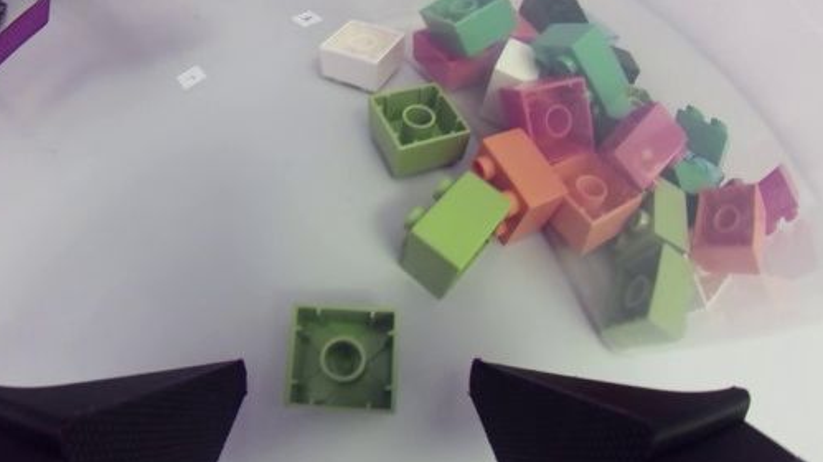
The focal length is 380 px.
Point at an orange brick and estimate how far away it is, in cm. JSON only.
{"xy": [512, 165], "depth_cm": 12.0}
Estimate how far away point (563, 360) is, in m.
0.125
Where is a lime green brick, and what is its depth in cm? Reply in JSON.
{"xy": [452, 228], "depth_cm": 11.1}
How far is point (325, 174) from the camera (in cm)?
15.5
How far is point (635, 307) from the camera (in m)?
0.104
